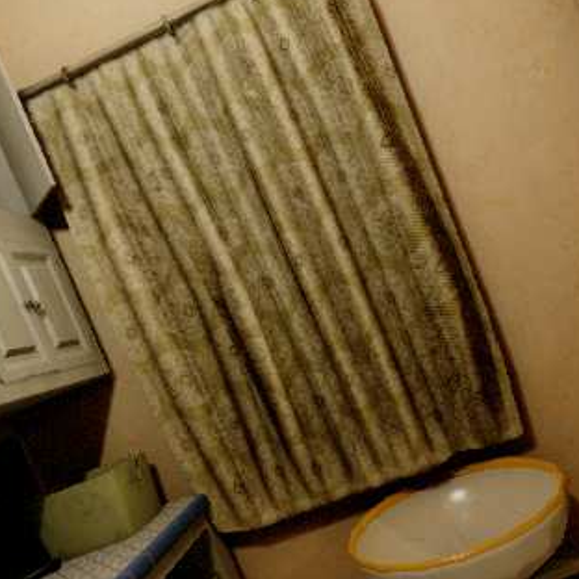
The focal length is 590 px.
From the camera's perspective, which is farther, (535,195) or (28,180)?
(28,180)

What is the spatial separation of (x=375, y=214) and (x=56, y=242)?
1.21 m

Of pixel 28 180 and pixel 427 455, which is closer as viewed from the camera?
pixel 427 455

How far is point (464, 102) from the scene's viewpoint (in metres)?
2.07

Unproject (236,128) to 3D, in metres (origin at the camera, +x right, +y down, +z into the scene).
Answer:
(-0.17, -0.52, 2.11)

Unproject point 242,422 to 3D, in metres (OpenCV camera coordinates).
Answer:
(-0.17, 0.49, 2.12)

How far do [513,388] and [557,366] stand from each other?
0.56ft

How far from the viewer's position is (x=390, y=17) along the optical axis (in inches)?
83.3

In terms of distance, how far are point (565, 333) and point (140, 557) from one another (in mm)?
1554

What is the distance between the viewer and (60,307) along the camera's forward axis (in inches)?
84.3

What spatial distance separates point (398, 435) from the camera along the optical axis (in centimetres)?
201

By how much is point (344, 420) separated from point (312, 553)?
0.57 m

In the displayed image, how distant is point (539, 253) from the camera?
201cm

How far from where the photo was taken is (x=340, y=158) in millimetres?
2082

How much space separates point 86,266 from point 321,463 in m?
1.09

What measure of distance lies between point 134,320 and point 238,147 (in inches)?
27.7

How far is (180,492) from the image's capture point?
2267mm

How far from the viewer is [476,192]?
6.75 ft

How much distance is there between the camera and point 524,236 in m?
2.02

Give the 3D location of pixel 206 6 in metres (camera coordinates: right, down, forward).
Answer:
(-0.25, -0.89, 2.11)

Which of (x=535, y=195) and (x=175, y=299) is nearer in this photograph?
(x=535, y=195)
